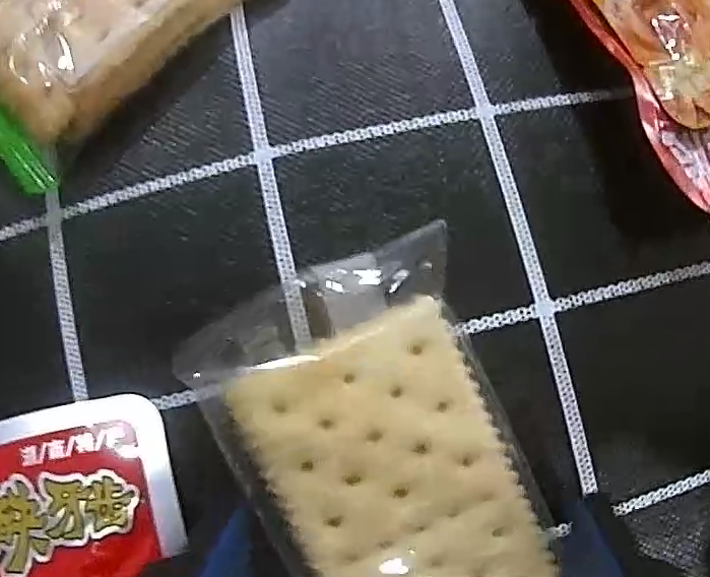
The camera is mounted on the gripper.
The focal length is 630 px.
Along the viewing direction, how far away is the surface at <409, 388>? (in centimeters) approx. 9.6 centimeters
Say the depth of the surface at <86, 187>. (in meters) approx. 0.119 meters
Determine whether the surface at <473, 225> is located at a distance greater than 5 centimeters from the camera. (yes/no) yes
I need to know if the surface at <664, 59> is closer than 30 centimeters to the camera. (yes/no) yes
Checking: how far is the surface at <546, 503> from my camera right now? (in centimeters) approx. 10.7 centimeters
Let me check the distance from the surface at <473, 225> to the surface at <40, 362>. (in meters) approx. 0.089 meters
